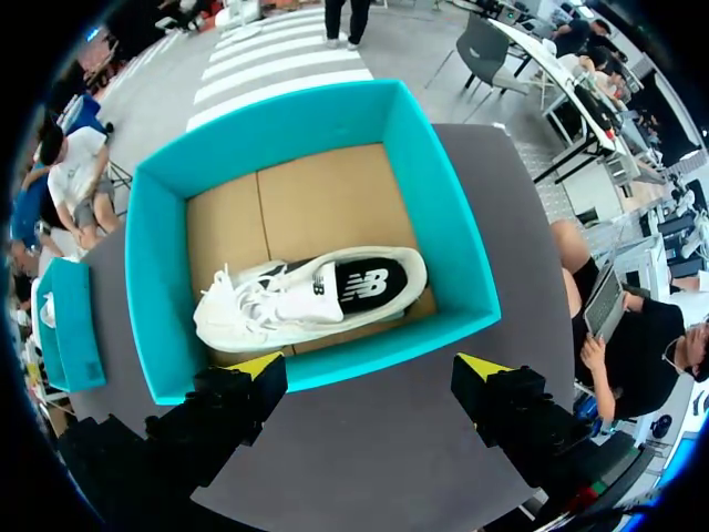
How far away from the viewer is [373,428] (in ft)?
0.963

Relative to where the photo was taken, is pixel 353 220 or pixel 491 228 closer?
pixel 353 220

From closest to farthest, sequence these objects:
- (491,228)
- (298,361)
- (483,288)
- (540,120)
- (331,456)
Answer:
(483,288) < (298,361) < (331,456) < (491,228) < (540,120)

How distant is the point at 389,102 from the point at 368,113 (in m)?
0.034

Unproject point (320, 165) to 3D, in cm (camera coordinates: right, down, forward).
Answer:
(-7.7, -16.5, 32.9)

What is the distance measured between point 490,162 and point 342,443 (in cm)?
56.2

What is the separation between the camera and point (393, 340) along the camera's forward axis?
0.753ft

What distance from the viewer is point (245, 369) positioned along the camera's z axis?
0.268 feet

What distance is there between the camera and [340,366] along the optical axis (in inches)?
7.21

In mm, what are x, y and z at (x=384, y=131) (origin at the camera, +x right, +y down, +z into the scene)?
(23, -219, 315)

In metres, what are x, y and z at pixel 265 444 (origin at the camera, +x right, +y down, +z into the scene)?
(-0.167, 0.275, 0.269)

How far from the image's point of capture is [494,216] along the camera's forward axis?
0.363 meters

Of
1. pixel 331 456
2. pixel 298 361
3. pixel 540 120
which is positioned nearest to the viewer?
pixel 298 361

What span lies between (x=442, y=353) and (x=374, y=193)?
0.257 meters

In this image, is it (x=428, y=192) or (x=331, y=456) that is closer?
(x=428, y=192)

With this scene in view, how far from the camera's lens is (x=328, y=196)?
324 mm

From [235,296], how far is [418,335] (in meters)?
0.193

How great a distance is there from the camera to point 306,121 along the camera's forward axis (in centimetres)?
24.8

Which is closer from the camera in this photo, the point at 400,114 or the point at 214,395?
the point at 214,395

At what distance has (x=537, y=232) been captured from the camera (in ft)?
1.225

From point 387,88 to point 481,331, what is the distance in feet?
1.224

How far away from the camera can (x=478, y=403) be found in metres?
0.078

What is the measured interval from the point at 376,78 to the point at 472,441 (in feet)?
6.799
